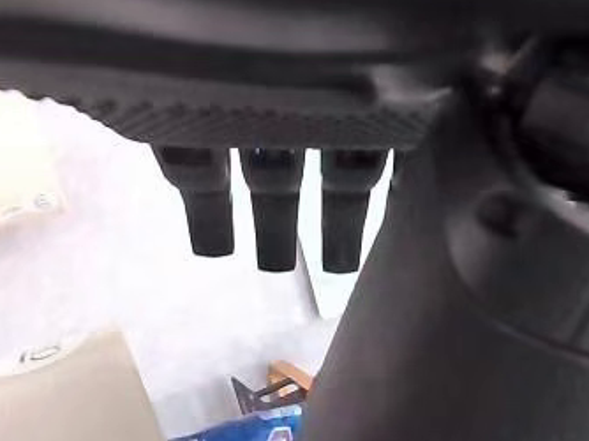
how far away is pixel (475, 314) from the camera in this shot
(in mm) Roughly is fine.
50 mm.
Find the difference in distance from the camera, pixel (196, 194) versus pixel (427, 64). (in mm) Roughly is fine.
91 mm.
Tell me the distance from the viewpoint to pixel (99, 374). (in mm) Roughly is fine.
93 mm.
i need the depth for pixel (540, 295)
(in mm) Roughly is fine.
47 mm.
What's the depth of pixel (161, 126) in this frame, in mm? Roughly is fine.
66 mm.
Give me the direct distance from pixel (196, 194) to pixel (475, 314). (in mm) Roughly is fine.
100 mm.
